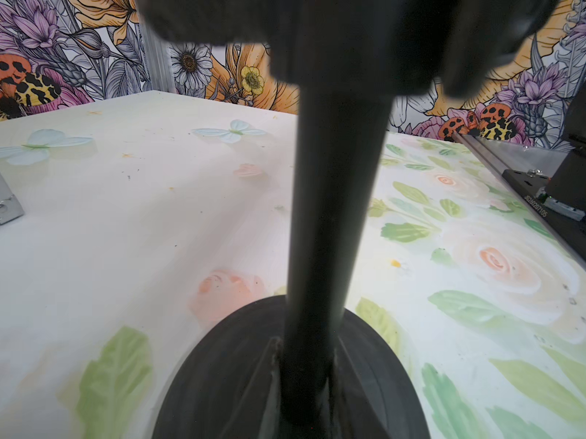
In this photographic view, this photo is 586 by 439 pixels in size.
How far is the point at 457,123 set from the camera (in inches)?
20.49

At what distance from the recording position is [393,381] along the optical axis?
0.118 metres

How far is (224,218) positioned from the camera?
0.753 ft

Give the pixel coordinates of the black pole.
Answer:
[329, 228]

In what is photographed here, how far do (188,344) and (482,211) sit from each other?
0.314 m

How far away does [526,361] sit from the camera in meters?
0.139

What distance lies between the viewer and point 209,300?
0.161 metres

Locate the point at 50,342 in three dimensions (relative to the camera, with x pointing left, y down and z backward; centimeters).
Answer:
(12.4, 5.9, -13.7)

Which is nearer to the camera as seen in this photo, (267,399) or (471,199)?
(267,399)

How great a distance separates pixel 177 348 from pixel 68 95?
567 mm

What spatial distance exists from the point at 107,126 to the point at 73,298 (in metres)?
0.324

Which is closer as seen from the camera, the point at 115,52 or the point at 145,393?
the point at 145,393

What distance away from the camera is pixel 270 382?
0.240ft

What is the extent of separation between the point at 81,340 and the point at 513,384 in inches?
9.14

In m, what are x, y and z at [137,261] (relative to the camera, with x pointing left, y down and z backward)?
(0.109, 0.028, -0.183)

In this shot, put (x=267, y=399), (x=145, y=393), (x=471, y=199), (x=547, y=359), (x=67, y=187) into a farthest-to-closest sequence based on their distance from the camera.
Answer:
(x=471, y=199), (x=67, y=187), (x=547, y=359), (x=145, y=393), (x=267, y=399)

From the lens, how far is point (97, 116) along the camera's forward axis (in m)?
0.414

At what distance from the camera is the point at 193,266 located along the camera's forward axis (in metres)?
0.182
